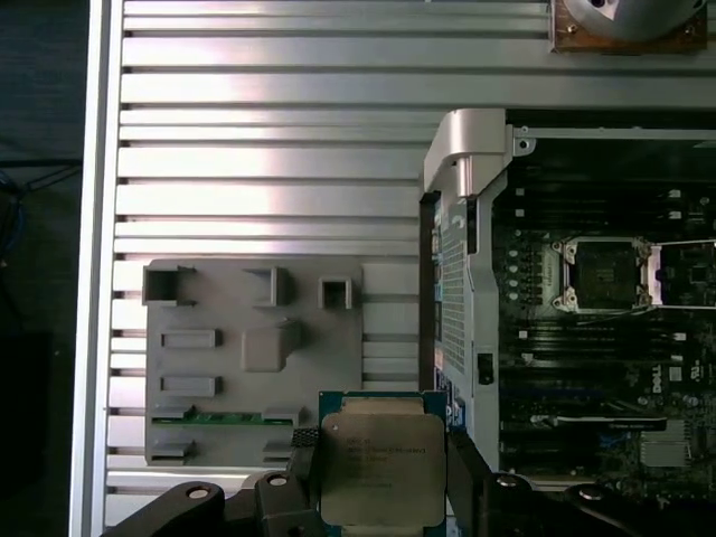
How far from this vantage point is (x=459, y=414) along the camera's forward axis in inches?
12.26

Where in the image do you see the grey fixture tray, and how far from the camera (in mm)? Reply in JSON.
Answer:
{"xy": [252, 358], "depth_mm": 306}

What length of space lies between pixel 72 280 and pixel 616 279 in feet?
4.589

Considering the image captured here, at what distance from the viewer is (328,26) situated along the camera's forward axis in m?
0.468

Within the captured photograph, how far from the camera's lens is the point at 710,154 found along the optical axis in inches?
13.14

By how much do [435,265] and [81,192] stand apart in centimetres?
129.1

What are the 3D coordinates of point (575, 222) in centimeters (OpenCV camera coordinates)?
(21.4, -5.0, 43.0)

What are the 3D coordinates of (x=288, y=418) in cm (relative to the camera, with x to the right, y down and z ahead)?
(-6.5, 13.9, 42.3)

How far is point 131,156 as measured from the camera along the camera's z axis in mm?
464

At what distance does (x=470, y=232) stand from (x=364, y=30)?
0.958ft

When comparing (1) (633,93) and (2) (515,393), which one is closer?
(2) (515,393)

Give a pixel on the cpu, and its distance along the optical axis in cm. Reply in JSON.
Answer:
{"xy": [380, 463], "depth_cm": 15.1}

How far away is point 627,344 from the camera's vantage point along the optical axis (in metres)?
0.424

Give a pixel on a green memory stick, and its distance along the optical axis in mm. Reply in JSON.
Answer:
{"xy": [225, 420], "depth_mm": 425}

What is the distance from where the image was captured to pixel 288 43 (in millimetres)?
468

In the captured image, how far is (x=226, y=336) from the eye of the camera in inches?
17.57

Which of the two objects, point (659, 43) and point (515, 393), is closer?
point (515, 393)

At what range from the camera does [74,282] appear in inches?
51.19

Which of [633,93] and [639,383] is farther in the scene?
[633,93]

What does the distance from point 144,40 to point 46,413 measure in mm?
1229
